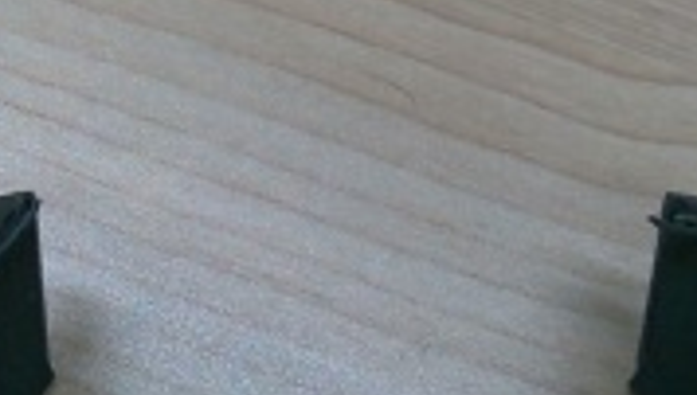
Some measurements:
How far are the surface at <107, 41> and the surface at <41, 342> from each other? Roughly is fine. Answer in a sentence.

It's about 47 millimetres.

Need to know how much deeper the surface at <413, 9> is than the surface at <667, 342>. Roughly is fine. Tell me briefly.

Something like 40 millimetres.

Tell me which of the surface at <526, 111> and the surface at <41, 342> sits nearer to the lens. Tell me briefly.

Going with the surface at <41, 342>.

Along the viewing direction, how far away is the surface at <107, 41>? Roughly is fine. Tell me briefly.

Depth: 121 millimetres.

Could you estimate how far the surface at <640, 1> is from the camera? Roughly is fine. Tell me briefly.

Maybe 131 millimetres.

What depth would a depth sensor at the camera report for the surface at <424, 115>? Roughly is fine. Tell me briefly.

About 120 millimetres from the camera.

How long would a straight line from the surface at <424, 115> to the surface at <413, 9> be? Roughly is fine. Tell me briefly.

About 18 millimetres apart.

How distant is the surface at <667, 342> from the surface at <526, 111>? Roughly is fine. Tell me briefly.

Around 44 millimetres.

